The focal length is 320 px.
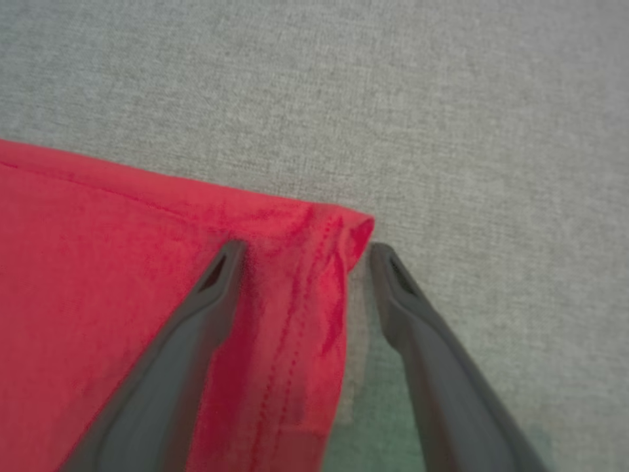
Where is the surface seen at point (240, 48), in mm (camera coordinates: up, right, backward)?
(69, -27, -114)

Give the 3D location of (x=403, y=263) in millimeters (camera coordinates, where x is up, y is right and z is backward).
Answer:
(-9, 28, -102)

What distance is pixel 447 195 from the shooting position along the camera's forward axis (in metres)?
0.109

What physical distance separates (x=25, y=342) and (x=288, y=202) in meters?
0.085

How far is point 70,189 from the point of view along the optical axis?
95 mm

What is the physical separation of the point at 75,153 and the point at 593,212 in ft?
0.587

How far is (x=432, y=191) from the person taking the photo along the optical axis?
108mm

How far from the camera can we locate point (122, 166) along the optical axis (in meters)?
0.099

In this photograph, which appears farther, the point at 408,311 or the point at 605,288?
the point at 605,288

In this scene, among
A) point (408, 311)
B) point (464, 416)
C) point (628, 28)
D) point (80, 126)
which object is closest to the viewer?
point (464, 416)

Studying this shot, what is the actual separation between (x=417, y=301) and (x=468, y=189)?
0.166ft

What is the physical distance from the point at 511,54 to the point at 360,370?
135mm

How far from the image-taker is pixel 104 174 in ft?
0.317

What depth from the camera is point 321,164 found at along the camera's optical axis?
107 millimetres

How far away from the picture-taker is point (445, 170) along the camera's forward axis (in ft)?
0.363

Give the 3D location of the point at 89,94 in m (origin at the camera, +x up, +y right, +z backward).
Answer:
(0.048, -0.076, -0.105)

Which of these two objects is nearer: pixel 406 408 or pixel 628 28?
pixel 406 408

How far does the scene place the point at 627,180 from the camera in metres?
0.118

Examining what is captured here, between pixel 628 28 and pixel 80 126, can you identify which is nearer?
pixel 80 126

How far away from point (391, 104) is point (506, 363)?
94 millimetres

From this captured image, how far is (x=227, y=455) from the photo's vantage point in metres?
0.087

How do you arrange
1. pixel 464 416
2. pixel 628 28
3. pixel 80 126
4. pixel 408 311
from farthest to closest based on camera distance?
pixel 628 28 > pixel 80 126 > pixel 408 311 > pixel 464 416

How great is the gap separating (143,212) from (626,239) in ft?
0.546
